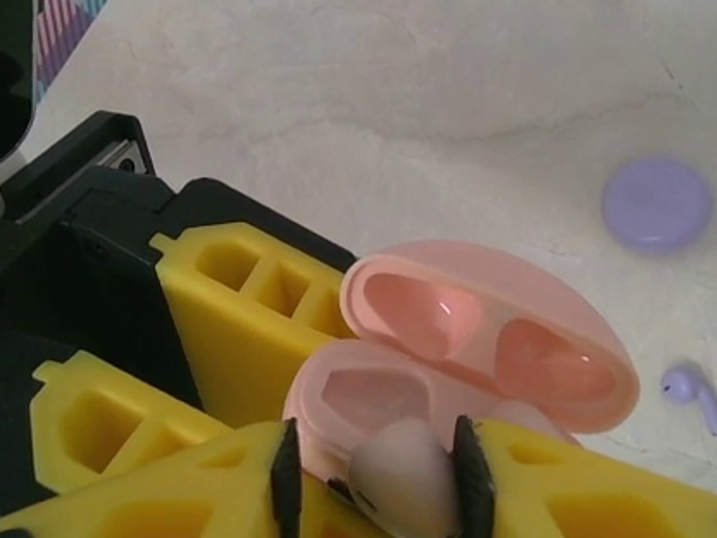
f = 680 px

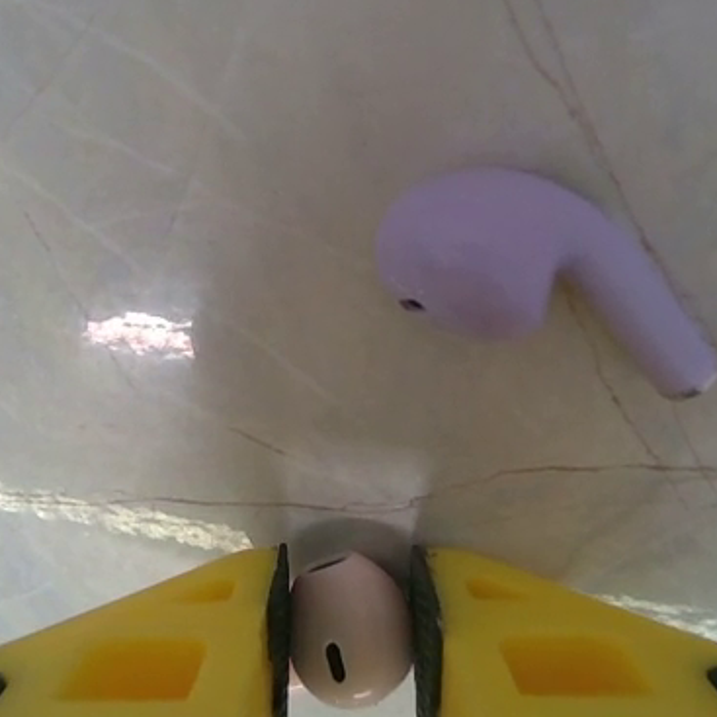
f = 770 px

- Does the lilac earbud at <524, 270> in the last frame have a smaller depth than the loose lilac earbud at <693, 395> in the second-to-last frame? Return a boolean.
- true
